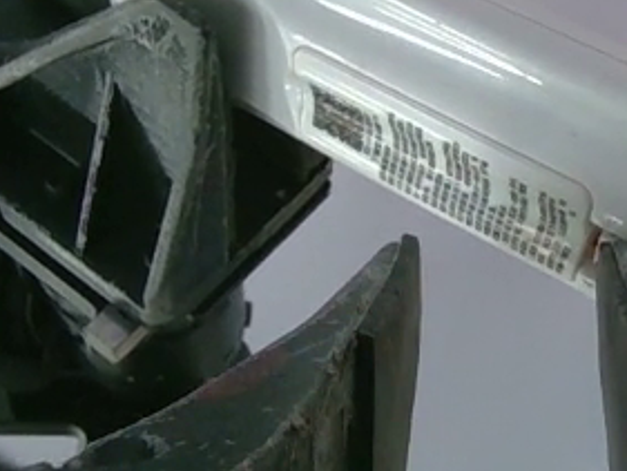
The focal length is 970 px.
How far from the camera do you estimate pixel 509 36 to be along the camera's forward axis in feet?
0.46

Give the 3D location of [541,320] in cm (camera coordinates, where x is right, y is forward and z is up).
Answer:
(18.6, 78.4, -7.0)

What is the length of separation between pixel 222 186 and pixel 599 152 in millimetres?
86

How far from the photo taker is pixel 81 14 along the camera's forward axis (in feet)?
0.83

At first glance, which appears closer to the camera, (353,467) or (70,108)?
(353,467)

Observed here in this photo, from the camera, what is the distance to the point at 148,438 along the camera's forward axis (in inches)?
3.25

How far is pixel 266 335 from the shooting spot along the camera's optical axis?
78.5 centimetres

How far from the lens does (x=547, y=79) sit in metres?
0.14

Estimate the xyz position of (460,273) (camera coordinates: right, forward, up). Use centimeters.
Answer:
(11.7, 76.7, -3.0)

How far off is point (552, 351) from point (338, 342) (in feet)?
2.38

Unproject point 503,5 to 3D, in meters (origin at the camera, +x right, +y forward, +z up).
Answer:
(0.029, 0.144, 0.035)

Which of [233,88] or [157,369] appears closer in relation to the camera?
[233,88]

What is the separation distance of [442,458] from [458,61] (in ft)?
2.38

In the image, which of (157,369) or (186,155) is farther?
(157,369)

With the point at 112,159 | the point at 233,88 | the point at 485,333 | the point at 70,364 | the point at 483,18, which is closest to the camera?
the point at 483,18

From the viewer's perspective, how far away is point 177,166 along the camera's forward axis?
0.635 feet

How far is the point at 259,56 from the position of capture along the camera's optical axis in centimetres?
17.2

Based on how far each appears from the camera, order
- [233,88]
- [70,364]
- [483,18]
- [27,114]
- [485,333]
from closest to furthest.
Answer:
[483,18], [233,88], [27,114], [70,364], [485,333]

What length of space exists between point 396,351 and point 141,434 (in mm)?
38

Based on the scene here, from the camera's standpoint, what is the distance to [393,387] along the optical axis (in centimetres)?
11.3

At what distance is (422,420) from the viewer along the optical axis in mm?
818

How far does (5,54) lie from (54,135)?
0.02 meters

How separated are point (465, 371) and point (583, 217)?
67.3 cm
